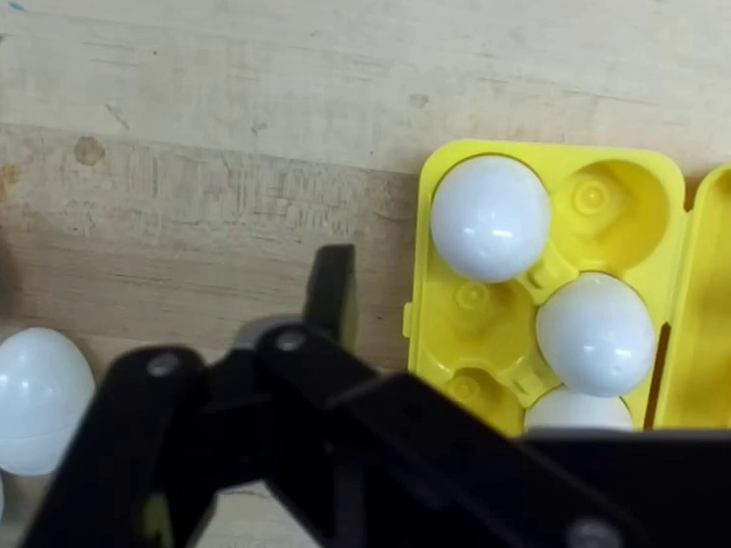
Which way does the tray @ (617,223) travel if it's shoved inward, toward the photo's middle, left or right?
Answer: left
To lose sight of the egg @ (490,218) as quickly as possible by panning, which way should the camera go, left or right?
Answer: left
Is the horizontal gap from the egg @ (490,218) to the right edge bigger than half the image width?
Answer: no
